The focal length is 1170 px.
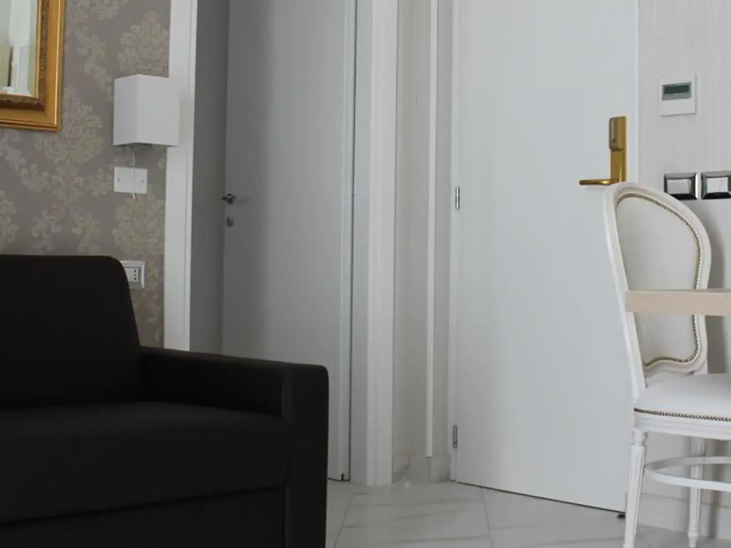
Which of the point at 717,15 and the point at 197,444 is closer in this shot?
the point at 197,444

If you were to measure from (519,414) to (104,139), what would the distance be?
5.75 feet

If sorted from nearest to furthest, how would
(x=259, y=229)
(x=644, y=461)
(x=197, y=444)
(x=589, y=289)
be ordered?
1. (x=197, y=444)
2. (x=644, y=461)
3. (x=589, y=289)
4. (x=259, y=229)

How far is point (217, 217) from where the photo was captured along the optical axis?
5261 mm

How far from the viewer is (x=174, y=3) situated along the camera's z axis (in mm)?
3729

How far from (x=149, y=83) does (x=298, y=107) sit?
1.21 meters

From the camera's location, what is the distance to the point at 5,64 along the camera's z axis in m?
3.35

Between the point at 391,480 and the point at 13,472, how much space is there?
2239 millimetres

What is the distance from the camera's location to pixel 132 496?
254 centimetres

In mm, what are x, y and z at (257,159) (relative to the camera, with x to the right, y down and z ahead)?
(-447, -478, 4887)

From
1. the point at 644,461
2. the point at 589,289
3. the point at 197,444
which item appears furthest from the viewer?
the point at 589,289

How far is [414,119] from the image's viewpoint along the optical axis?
446 centimetres

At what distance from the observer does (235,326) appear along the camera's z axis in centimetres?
498

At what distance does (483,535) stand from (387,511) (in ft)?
1.37

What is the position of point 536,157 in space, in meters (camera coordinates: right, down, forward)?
(0.61, -0.42, 4.15)

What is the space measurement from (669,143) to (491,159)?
0.82 m

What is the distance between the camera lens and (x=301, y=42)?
15.2 feet

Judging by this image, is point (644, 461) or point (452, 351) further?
point (452, 351)

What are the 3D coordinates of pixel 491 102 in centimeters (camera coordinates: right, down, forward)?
(47, -64, 432)

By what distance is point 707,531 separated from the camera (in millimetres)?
3590

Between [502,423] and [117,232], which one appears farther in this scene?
[502,423]

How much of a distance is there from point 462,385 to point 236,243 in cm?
120

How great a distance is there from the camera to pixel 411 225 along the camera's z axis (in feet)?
14.6
